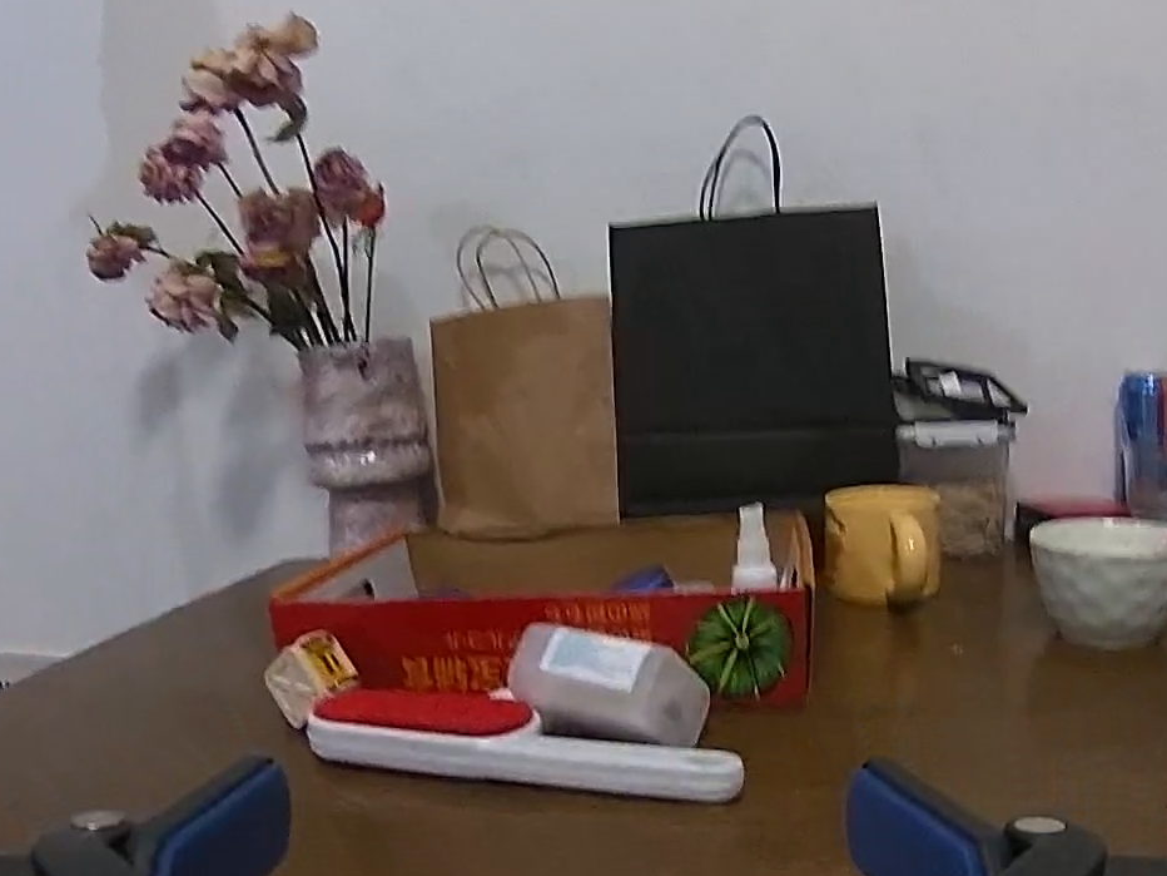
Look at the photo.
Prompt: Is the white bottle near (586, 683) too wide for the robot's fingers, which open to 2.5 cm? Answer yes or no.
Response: yes

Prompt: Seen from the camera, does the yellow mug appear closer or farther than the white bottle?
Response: farther

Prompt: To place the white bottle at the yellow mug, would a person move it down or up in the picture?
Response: up

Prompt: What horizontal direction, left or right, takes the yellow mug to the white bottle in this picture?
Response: left

